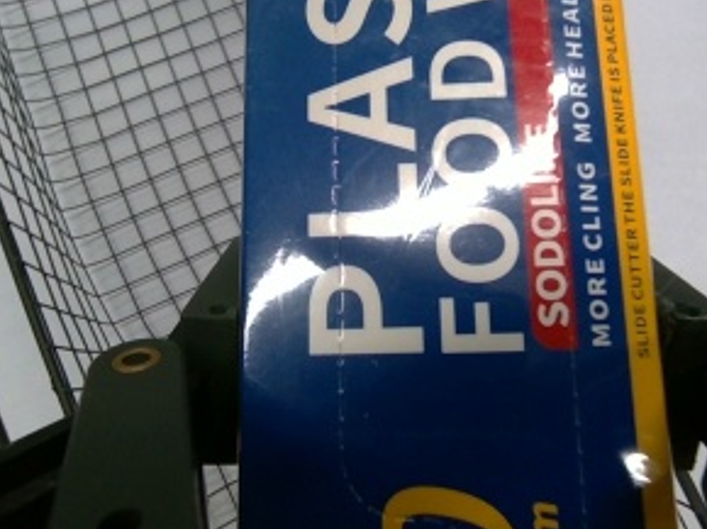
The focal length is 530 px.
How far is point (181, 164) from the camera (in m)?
0.241
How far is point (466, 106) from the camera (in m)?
0.078
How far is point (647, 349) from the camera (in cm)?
7.0
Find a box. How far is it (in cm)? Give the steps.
Location: (454, 408)
Edges: (245, 255), (647, 255)
Apparent span = 647 − 245 = 402 px
Actual span ≈ 5.7 cm
Depth = focal length × actual span ÷ apparent span = 530 × 5.7 ÷ 402 = 7.5 cm
